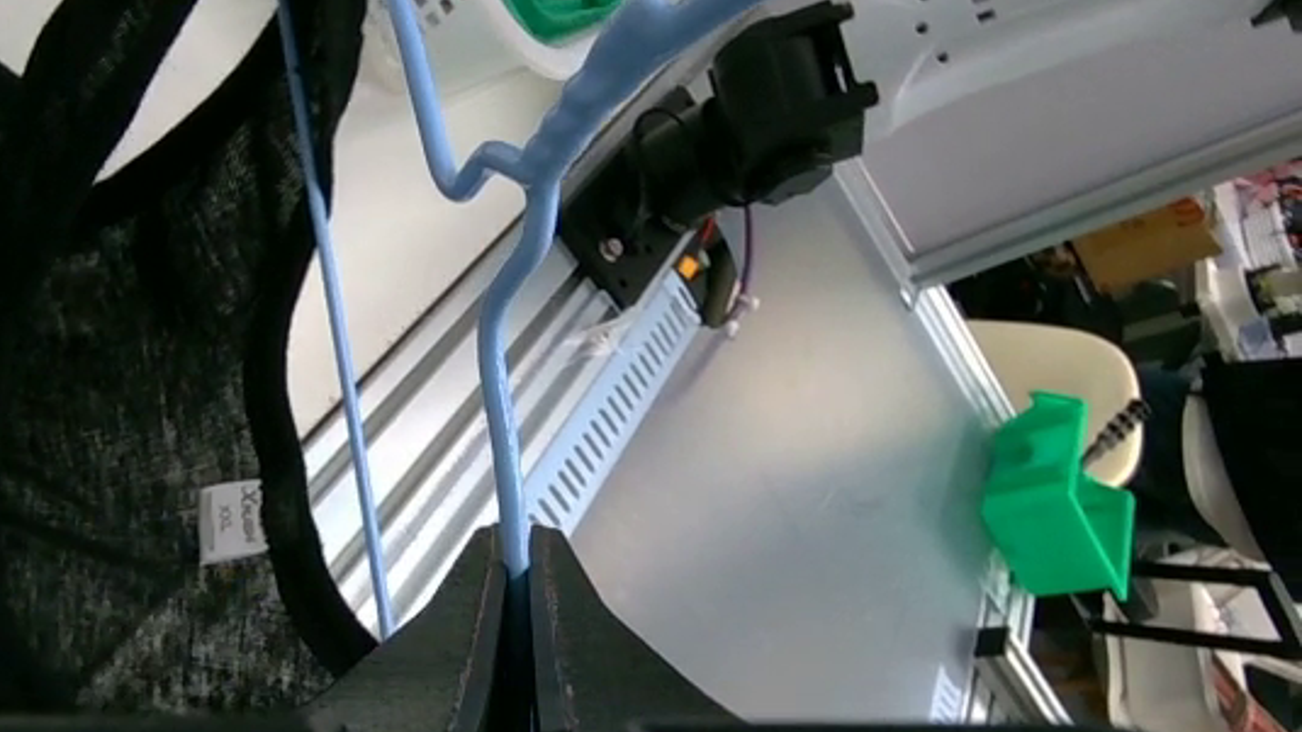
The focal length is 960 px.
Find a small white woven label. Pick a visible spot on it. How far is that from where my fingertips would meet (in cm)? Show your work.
Where the fingertips would meet: pixel (518, 538), depth ≈ 14.9 cm
Small white woven label: pixel (227, 524), depth ≈ 35.7 cm
Ahead = object depth - fingertip depth = 35.7 - 14.9 = 20.8 cm
Right of the fingertips ≈ -11.1 cm
Down from the fingertips ≈ 1.9 cm
Straight-line distance = √(ahead² + right² + down²) = √(20.8² + (-11.1)² + 1.9²) = 23.7 cm
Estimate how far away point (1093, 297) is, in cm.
207.1
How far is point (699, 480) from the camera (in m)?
0.575
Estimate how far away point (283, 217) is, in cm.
39.0
